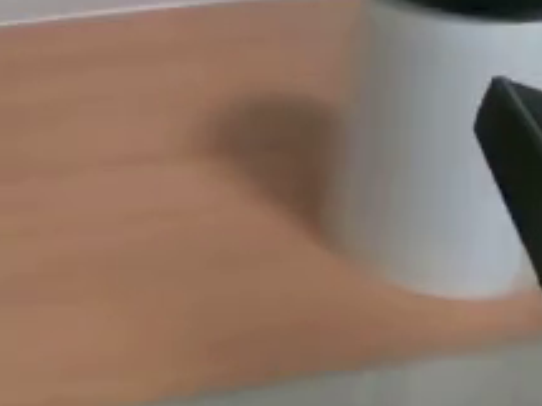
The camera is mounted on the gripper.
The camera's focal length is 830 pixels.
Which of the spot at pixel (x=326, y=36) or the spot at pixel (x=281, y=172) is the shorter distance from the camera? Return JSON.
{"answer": "spot at pixel (x=281, y=172)"}

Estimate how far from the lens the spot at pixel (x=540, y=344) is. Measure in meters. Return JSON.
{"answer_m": 0.597}

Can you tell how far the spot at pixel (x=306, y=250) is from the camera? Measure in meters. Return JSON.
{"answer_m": 0.593}

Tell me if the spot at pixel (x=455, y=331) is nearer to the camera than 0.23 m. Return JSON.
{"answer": false}

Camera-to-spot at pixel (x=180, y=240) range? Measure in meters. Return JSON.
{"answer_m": 0.593}

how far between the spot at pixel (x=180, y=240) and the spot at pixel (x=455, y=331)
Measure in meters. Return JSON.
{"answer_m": 0.192}

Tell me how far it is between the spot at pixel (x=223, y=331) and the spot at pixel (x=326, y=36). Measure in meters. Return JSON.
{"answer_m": 0.487}

